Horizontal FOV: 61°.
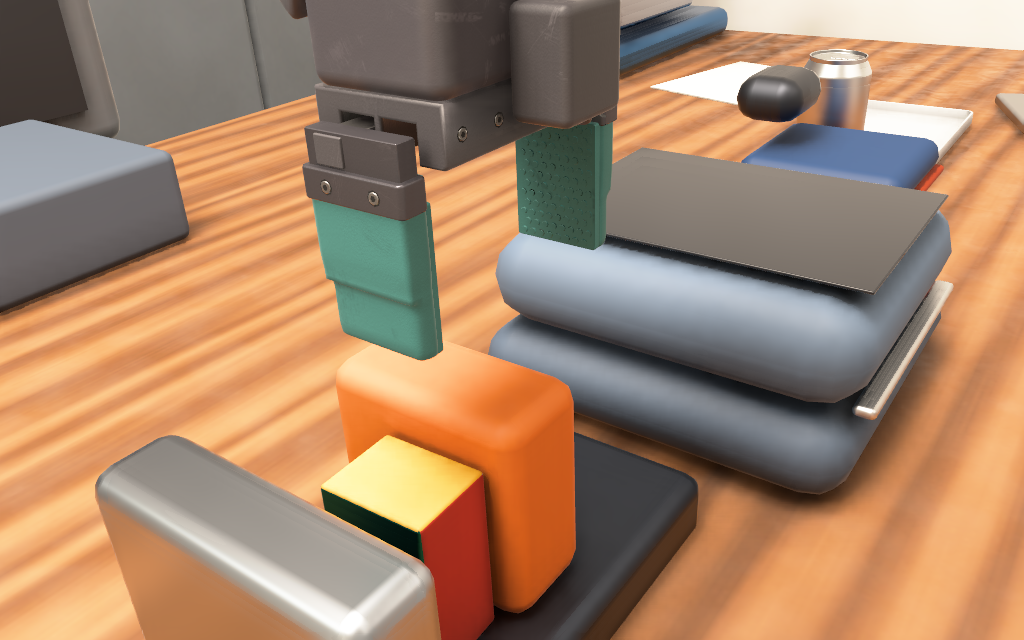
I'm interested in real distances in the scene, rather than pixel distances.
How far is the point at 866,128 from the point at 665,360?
2.287ft

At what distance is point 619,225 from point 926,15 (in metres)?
1.29

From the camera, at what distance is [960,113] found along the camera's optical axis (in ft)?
3.49

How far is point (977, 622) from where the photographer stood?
0.40 m

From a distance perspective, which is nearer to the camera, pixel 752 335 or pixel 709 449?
pixel 752 335

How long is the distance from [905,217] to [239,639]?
1.410 feet

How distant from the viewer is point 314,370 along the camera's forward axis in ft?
2.03

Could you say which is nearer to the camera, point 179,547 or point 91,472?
point 179,547

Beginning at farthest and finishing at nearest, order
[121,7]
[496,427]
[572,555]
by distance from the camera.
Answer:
[121,7] → [572,555] → [496,427]

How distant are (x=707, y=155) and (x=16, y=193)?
0.71m

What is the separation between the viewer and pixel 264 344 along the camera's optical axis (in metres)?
0.66

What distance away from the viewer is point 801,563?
1.418 ft

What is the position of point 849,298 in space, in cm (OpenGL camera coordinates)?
(17.5, 1.1, -44.8)

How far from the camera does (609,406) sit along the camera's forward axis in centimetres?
51.5

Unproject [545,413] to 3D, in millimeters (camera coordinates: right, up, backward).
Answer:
(13, -37, -338)

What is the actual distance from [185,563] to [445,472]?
9.8 cm

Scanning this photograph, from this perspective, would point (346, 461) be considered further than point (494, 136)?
Yes

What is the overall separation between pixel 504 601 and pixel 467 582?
30 mm

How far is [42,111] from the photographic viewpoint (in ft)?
3.71

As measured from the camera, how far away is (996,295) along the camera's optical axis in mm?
672

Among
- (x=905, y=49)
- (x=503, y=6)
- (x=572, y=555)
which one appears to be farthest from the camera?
(x=905, y=49)

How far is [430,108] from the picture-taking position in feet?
0.80

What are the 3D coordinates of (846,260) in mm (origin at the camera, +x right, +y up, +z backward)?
(180, 32, -465)
